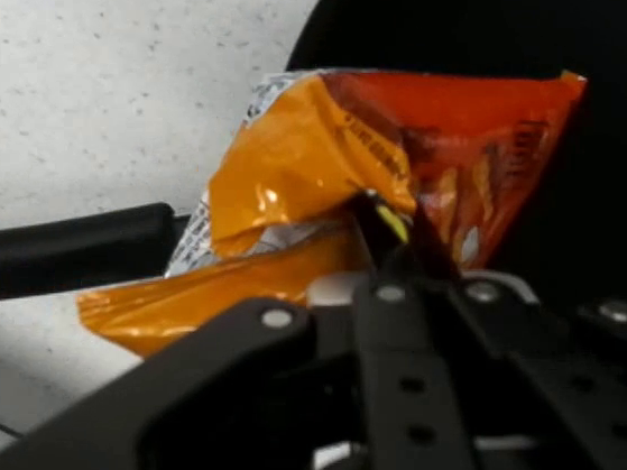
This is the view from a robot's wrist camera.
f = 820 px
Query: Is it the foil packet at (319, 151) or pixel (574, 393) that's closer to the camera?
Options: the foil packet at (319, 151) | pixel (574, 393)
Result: pixel (574, 393)
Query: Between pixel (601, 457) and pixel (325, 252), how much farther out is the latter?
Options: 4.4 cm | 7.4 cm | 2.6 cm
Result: 7.4 cm
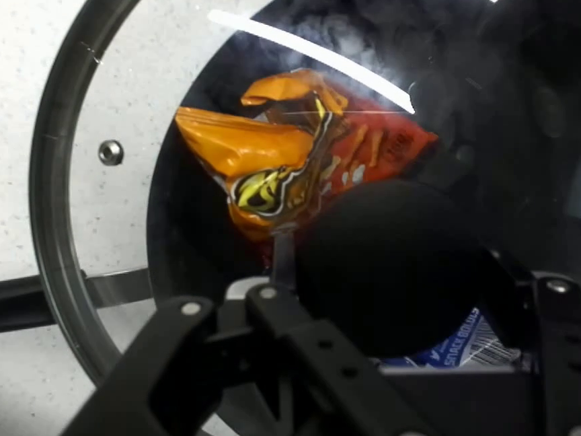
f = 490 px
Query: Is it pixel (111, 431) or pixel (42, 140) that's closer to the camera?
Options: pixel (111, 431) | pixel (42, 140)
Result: pixel (111, 431)
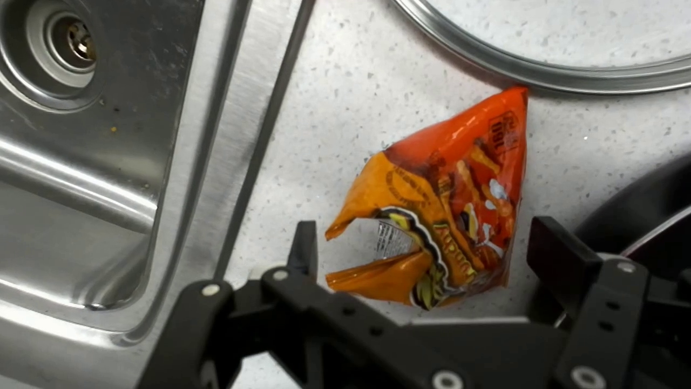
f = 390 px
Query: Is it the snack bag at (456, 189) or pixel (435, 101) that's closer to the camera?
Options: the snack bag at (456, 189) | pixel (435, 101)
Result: the snack bag at (456, 189)
